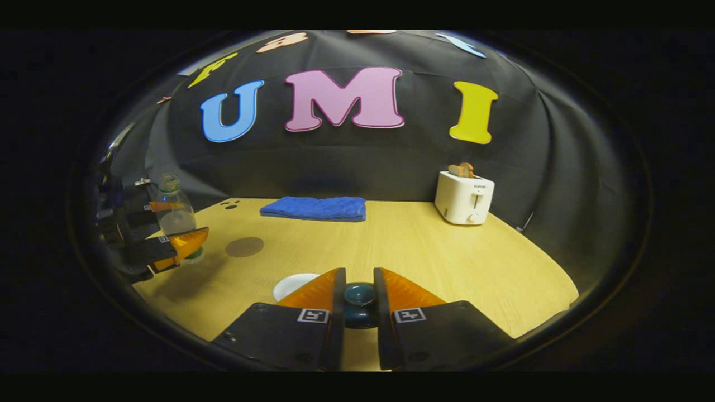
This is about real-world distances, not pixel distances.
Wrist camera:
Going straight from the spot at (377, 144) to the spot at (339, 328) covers 0.591 m.
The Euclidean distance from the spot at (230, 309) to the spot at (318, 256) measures 0.222 m.
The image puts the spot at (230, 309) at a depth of 0.182 m.
